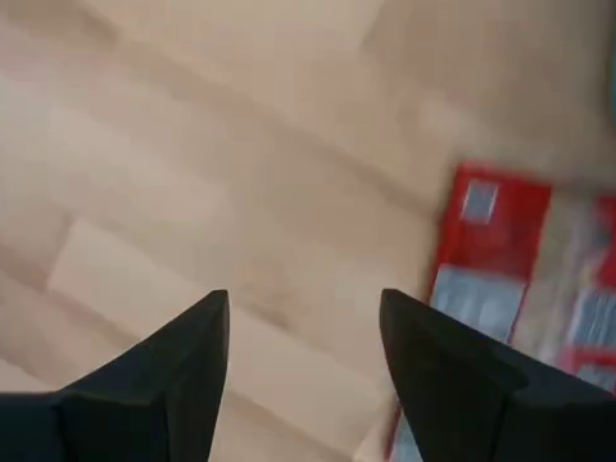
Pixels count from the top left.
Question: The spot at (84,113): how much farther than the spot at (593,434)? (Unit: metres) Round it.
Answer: 0.16 m.

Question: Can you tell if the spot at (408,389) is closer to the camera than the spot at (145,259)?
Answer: Yes.

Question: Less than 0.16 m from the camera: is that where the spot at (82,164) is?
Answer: No.

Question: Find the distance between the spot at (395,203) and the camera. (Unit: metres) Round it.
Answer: 0.23 m.

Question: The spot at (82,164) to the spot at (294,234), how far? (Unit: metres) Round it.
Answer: 0.12 m.

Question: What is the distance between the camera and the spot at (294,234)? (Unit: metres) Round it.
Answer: 0.23 m.

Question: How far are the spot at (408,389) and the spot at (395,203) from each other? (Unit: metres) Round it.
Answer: 0.15 m.

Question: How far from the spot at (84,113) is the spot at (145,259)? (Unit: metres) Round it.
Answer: 0.09 m.

